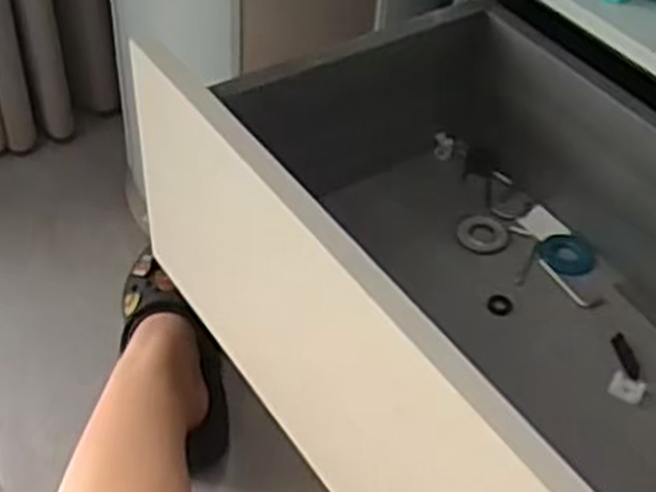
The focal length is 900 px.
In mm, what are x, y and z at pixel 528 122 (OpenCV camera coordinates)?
(172, -106, 767)

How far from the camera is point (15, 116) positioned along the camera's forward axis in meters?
1.154

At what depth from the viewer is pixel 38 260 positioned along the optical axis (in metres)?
1.068

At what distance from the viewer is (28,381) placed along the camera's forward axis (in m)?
0.955

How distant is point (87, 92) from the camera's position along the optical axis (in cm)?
118.0

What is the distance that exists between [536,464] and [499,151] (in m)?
0.443

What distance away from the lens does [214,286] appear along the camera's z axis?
687mm

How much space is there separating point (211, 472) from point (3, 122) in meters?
0.547

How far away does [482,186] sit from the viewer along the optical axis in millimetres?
795

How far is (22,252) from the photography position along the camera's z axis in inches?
42.25

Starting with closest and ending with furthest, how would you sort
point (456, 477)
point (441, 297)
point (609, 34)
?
1. point (456, 477)
2. point (609, 34)
3. point (441, 297)

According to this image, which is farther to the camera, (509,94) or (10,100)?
(10,100)

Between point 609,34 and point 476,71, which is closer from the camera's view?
point 609,34

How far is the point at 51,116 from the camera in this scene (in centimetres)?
117.6

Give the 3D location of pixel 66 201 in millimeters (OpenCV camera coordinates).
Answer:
(-326, -56, 1127)

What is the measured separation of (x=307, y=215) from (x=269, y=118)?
349mm

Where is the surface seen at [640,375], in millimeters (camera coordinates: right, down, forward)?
(232, 96, 662)

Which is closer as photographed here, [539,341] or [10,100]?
[539,341]

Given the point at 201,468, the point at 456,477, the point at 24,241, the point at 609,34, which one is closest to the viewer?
the point at 456,477

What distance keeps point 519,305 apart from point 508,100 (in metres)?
0.187

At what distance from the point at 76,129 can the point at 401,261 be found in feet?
2.076

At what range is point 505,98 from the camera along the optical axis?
0.777 m

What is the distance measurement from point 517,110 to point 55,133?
665 mm
